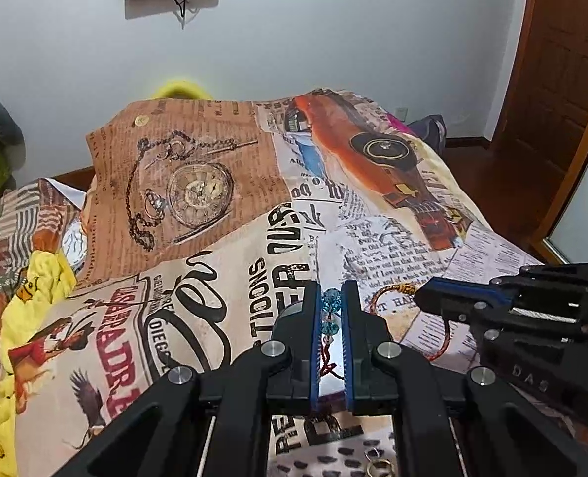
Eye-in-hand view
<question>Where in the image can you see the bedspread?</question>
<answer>(185, 291)</answer>
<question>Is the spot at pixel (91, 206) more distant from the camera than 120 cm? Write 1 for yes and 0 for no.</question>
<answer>0</answer>
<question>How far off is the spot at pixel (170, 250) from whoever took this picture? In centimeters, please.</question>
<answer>48.0</answer>
